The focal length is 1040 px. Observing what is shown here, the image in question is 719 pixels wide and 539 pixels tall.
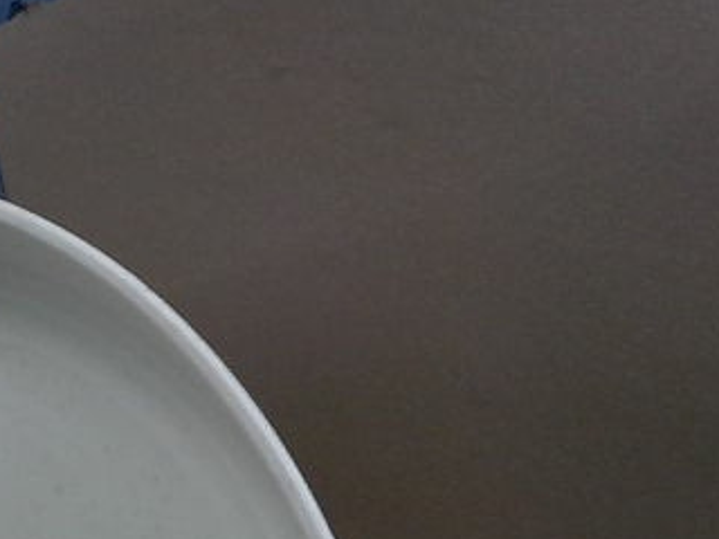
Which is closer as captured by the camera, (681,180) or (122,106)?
(681,180)

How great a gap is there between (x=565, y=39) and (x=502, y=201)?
3.4 cm

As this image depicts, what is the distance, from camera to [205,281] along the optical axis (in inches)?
9.09

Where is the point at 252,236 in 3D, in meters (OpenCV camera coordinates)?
(-0.024, -0.007, 0.228)

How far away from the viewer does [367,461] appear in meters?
0.22

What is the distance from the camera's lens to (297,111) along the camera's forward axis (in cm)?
22.6

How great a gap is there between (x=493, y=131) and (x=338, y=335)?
2.11 inches

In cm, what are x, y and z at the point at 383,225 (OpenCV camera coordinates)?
(0.5, -0.9, 22.0)

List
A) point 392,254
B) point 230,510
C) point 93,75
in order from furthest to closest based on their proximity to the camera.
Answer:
point 93,75
point 392,254
point 230,510

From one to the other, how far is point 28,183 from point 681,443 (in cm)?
15.7

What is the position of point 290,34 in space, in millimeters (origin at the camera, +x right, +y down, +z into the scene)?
(-15, -51, 227)

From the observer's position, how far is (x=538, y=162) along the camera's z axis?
0.21 metres

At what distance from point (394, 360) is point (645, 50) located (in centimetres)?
7.9

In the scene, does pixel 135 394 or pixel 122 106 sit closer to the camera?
pixel 135 394

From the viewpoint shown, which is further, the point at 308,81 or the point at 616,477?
the point at 308,81

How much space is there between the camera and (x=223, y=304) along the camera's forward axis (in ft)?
0.75

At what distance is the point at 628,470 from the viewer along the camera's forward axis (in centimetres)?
20.5

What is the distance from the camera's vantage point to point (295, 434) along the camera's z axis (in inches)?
8.79

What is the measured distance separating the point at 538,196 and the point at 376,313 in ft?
0.14

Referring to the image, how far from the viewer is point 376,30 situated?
0.727 feet

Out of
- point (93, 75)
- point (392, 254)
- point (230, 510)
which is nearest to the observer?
point (230, 510)

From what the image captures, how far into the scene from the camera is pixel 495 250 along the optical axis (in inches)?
8.40
